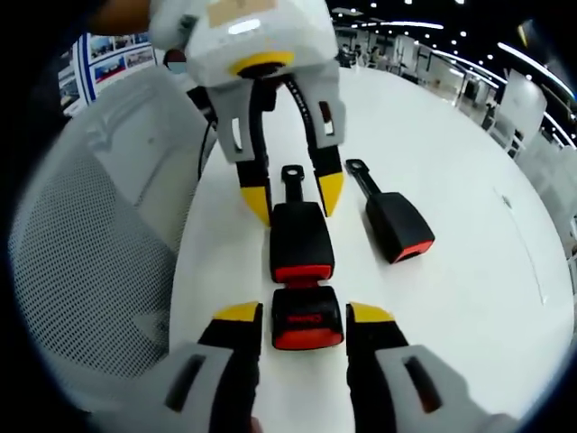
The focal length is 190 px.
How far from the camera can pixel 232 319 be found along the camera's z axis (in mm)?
82

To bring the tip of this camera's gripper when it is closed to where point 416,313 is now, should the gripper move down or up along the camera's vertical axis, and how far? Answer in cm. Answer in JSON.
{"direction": "down", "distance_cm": 2.2}

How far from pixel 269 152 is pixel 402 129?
30.9 centimetres

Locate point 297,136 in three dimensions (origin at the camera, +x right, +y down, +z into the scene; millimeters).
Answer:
(6, -141, 298)

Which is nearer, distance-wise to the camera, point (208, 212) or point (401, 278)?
point (401, 278)

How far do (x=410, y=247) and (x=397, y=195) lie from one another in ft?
0.213

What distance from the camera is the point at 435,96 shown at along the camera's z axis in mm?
757

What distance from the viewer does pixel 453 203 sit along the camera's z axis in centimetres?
21.2

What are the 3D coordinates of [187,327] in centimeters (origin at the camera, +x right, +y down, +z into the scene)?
(-9.3, 9.2, 12.8)

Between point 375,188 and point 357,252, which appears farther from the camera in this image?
point 375,188

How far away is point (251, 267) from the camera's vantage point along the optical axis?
0.165 metres

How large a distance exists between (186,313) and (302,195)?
0.558 feet

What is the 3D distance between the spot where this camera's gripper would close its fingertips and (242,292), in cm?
5.4

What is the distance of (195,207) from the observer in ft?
0.681

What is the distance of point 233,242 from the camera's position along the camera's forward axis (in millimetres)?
180

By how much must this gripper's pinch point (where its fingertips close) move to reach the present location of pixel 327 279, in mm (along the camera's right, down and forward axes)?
(23, -15, 23)

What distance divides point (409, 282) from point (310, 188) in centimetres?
15.0

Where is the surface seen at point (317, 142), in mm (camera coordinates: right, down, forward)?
(17, -58, 130)

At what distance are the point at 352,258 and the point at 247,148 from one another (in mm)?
130

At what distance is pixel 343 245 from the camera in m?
0.177

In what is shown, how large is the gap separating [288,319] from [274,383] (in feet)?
0.200

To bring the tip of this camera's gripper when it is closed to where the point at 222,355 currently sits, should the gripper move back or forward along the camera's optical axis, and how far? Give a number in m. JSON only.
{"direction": "back", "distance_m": 0.071}

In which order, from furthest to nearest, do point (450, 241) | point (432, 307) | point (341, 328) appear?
point (450, 241) → point (432, 307) → point (341, 328)

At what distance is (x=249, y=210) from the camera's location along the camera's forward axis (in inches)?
8.00

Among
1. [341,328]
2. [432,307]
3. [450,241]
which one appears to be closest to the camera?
[341,328]

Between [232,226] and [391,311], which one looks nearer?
[391,311]

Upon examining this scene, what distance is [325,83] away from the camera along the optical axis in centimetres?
10.4
